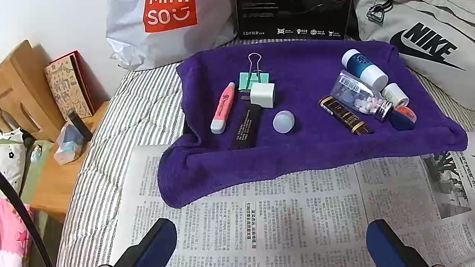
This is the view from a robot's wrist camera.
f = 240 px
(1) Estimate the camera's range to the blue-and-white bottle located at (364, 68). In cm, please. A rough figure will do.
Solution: 31cm
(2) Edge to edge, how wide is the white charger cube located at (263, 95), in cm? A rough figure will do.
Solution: 3cm
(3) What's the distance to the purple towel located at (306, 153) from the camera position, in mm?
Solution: 235mm
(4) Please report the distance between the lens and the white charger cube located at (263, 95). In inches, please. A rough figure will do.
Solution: 11in
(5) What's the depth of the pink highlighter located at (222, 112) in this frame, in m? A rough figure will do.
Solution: 0.29m
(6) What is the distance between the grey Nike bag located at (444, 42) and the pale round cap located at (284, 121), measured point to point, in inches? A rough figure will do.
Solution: 12in
